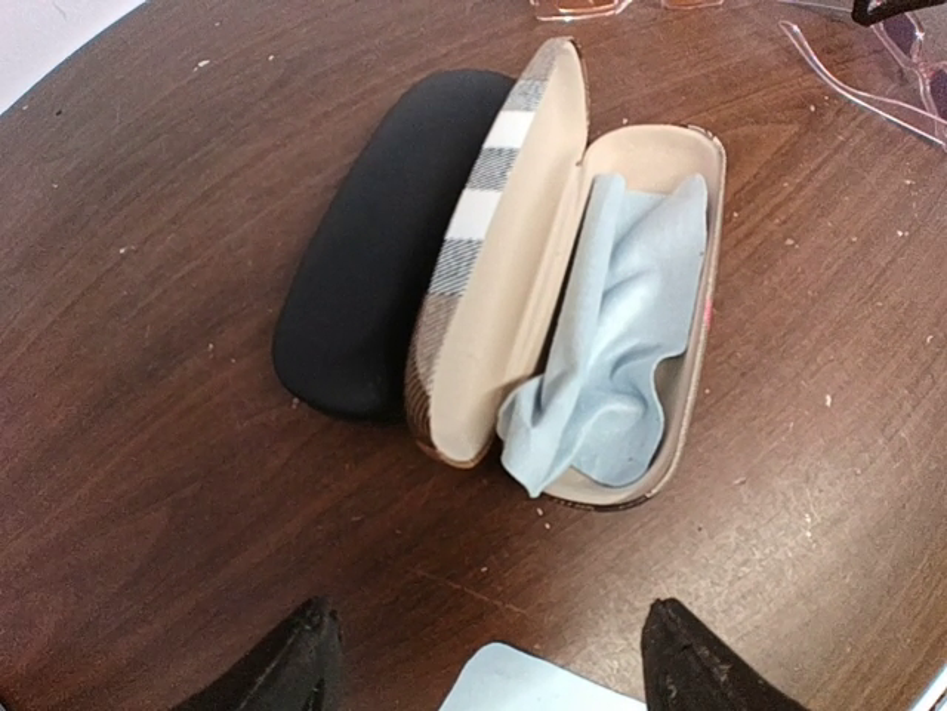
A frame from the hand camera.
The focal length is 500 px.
> lateral/vertical alignment correction for the light blue cloth at pixel (x=589, y=415)
Use centimeters. Return JSON. Use signs: + is left and up.
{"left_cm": -3.1, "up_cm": 0.9}
> Sideways and up-down adjustment to point the claw at the case at pixel (x=484, y=326) (centimeters)? Return JSON. Positive means left and up.
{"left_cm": 0.2, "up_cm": 4.1}
> What depth would a depth sensor at the camera report for the case at pixel (x=484, y=326) (centimeters)? Return JSON.
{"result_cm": 13.7}
> What is the projected distance from the fingertips to the light blue cloth at pixel (x=589, y=415) along the approach direction (centimeters)? Return JSON.
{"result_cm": 7.5}
